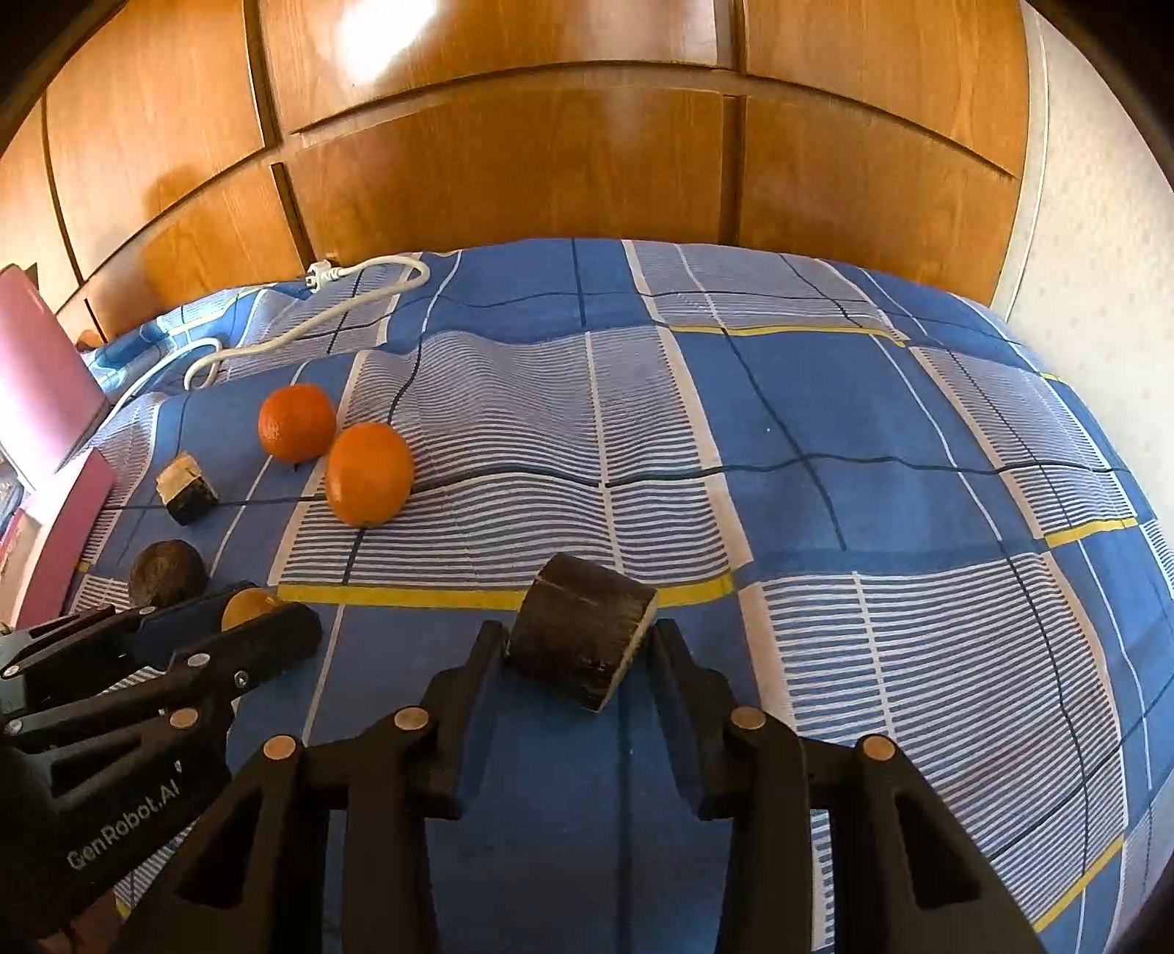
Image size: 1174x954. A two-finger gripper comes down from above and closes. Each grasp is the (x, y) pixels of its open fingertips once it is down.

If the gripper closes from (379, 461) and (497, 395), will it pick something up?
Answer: No

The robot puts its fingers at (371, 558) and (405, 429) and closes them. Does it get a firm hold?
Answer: Yes

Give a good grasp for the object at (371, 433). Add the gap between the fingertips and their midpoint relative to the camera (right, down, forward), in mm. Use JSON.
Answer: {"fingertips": [[313, 527], [438, 449]], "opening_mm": 59, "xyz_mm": [-78, -9, 161]}

